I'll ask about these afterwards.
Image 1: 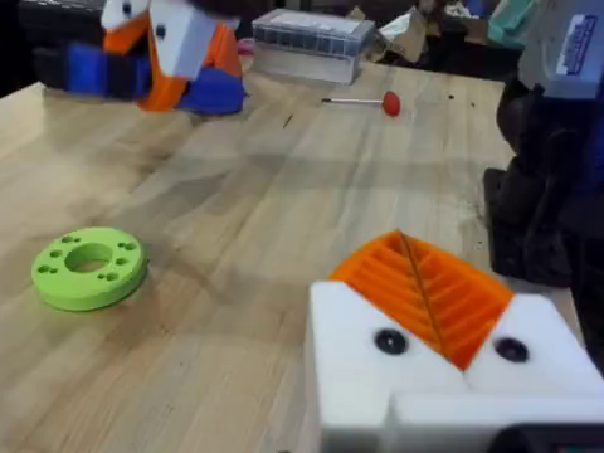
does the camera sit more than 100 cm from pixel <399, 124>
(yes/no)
No.
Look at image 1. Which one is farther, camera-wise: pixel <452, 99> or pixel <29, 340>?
pixel <452, 99>
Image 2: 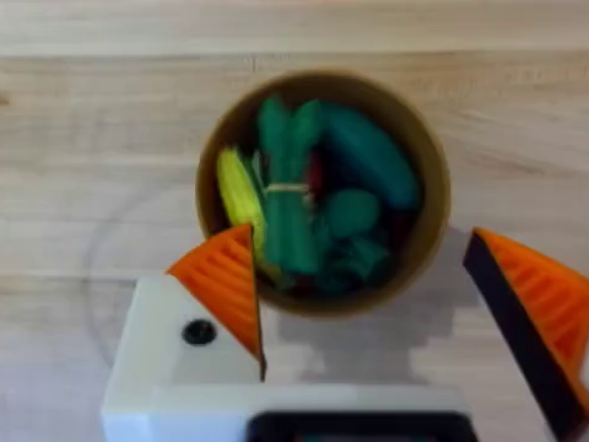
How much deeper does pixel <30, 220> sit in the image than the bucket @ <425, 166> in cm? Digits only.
8.2
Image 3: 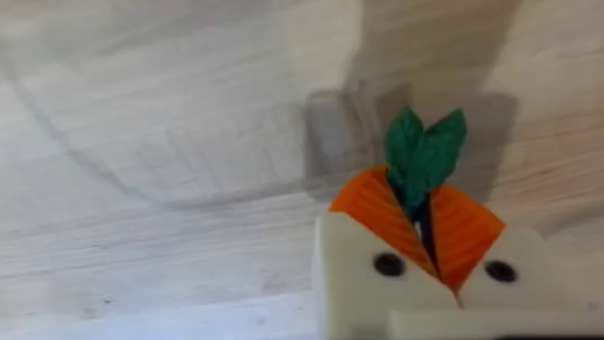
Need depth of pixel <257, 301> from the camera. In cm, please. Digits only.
29.4
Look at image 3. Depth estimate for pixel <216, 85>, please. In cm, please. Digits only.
20.6
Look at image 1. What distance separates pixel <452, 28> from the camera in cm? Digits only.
159.3
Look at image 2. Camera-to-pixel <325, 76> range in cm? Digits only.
25.2
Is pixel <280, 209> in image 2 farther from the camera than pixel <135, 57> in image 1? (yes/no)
No.
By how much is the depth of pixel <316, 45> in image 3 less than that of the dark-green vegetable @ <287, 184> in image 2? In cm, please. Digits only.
4.8
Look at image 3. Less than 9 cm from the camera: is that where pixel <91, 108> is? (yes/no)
No.
